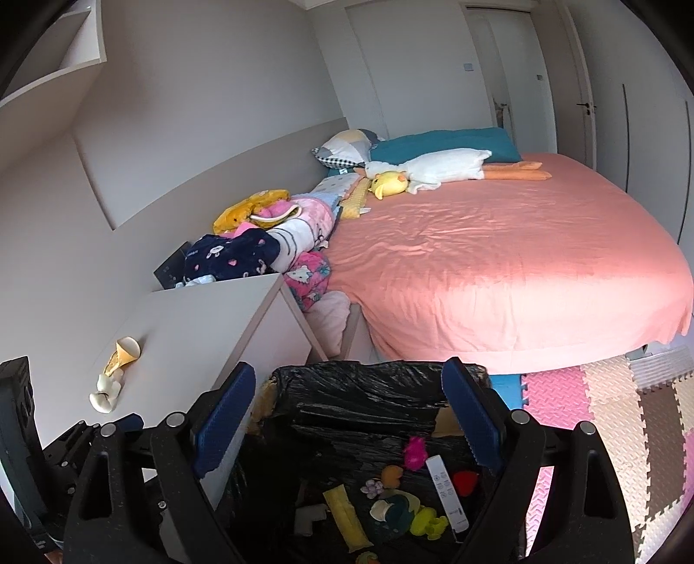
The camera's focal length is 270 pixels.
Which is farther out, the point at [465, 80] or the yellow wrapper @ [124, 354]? the point at [465, 80]
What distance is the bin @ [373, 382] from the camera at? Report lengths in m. 0.347 meters
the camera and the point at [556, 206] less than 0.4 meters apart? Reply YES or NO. NO
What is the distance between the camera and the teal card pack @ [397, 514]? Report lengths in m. 0.304 meters
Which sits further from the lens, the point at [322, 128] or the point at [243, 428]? the point at [322, 128]
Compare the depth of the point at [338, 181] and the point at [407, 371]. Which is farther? the point at [338, 181]
